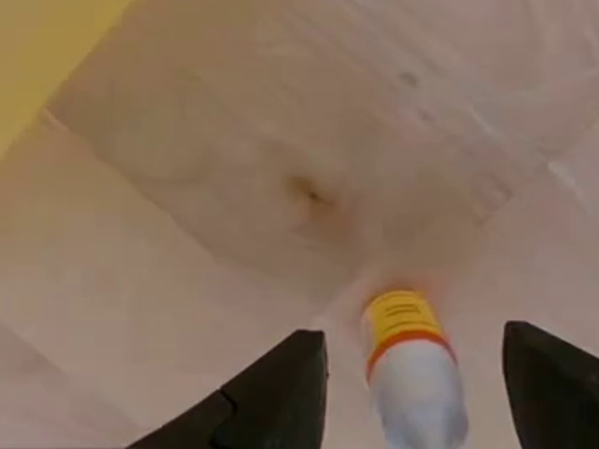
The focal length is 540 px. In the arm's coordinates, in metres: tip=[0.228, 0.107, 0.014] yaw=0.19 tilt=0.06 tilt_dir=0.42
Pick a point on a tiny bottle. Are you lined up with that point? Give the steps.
Tiny bottle: at (412, 366)
Spot straight below the gripper: (417, 341)
Error right in the image ≈ -0.002 m
Error up in the image ≈ -0.001 m
Image right, in the arm's axes = (cos(yaw), sin(yaw)) = (cos(0.19), sin(0.19)) = (0.982, 0.189)
Image up, in the arm's axes = (-sin(yaw), cos(yaw)) = (-0.189, 0.982)
Move = error right × image right + error up × image up = -0.002 × (0.982, 0.189) + (-0.001) × (-0.189, 0.982) = (-0.002, -0.001) m
New position = tip + move = (0.228, 0.107) + (-0.002, -0.001) = (0.226, 0.106) m
Length of the move = √((-0.002)² + (-0.001)²) = 0.002 m
Lined up (within 0.02 m)? 0.002 < 0.02, so yes
